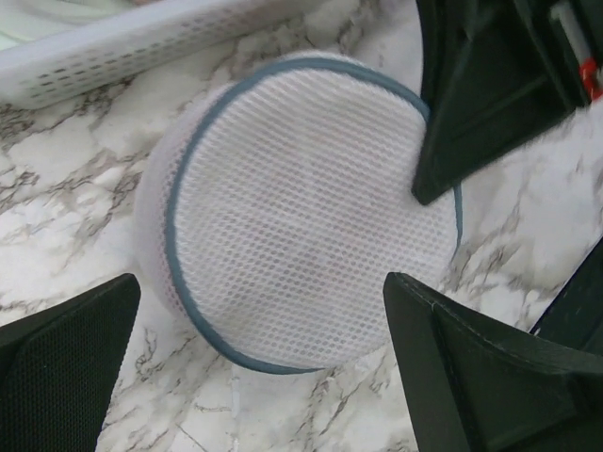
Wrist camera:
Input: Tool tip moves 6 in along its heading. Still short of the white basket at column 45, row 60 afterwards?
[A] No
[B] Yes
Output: A
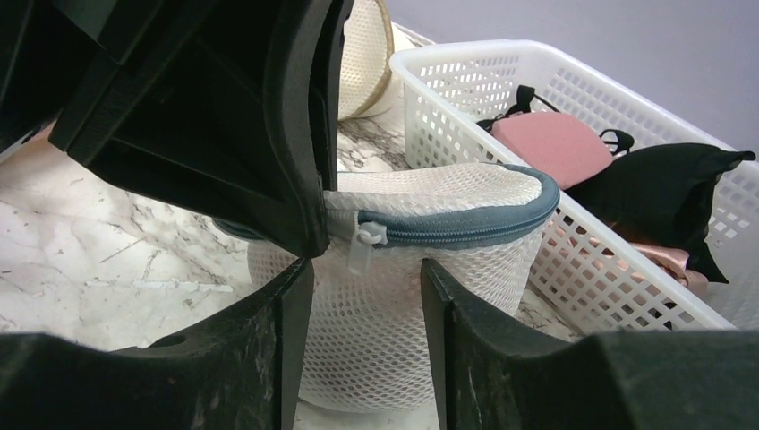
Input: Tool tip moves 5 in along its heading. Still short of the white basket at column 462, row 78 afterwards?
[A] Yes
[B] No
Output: A
